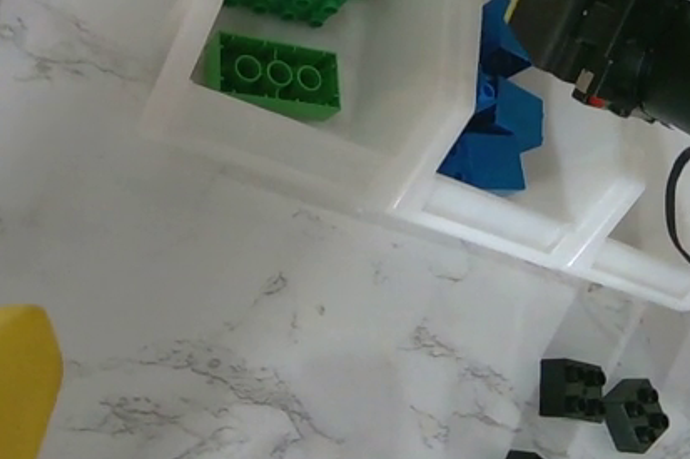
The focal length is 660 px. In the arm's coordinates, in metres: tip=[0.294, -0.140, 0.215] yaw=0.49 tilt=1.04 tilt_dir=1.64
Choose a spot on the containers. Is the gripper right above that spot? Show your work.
Containers: pixel (284, 147)
Where the gripper would land: (88, 378)
Gap right in the image ~ 0.056 m
Gap up in the image ~ 0.097 m
Image right, in the arm's axes = (cos(yaw), sin(yaw)) = (cos(0.49), sin(0.49)) = (0.882, 0.471)
Image up, in the arm's axes = (-sin(yaw), cos(yaw)) = (-0.471, 0.882)
Move = gap right * image right + gap up * image up = 0.056 * (0.882, 0.471) + 0.097 * (-0.471, 0.882) = (0.004, 0.112) m
New position = tip + move = (0.294, -0.140) + (0.004, 0.112) = (0.298, -0.028) m
Distance to move = sqrt(0.004**2 + 0.112**2) = 0.112 m
Lined up (within 0.02 m)? 0.112 >= 0.02, so no
